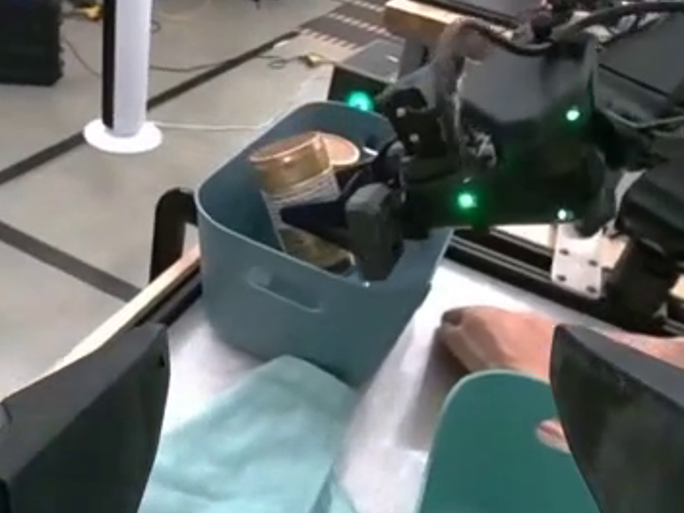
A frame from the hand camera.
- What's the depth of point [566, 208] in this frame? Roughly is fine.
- 40 centimeters.
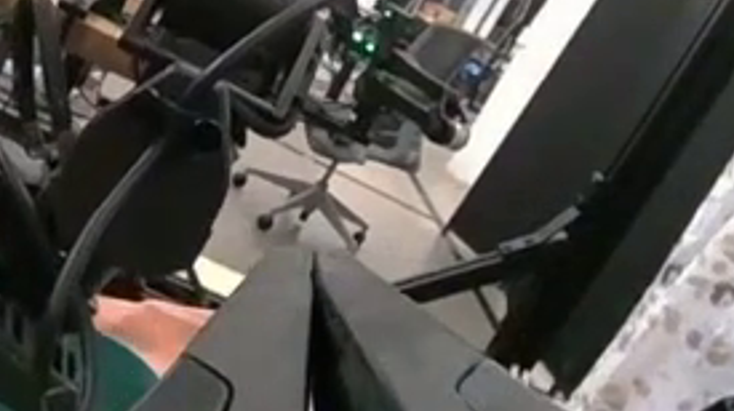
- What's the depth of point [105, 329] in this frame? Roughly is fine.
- 67 centimeters.
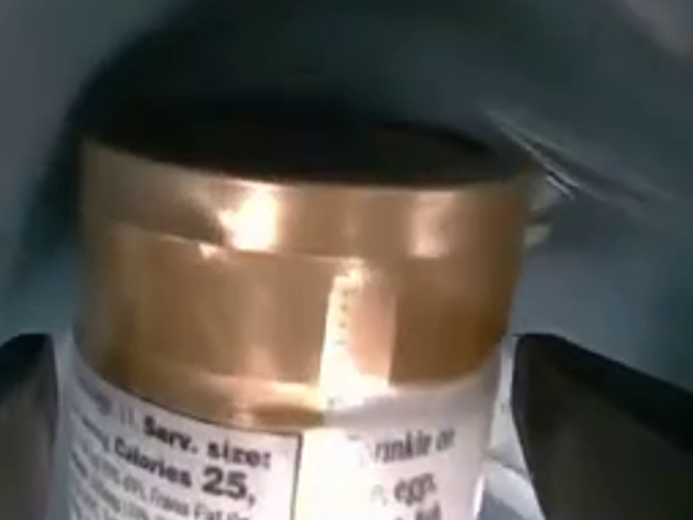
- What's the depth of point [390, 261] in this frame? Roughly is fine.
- 10 centimeters.
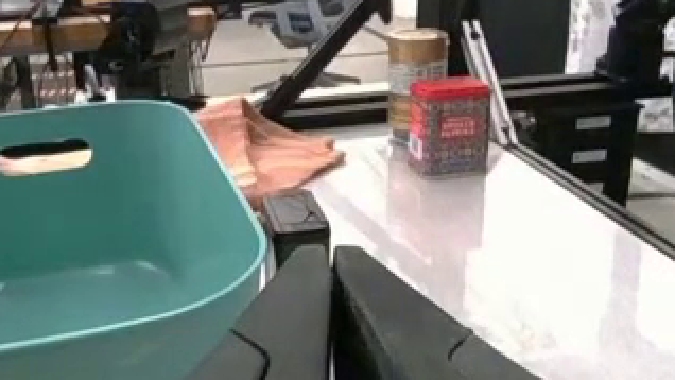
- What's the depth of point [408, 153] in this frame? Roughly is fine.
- 67 centimeters.
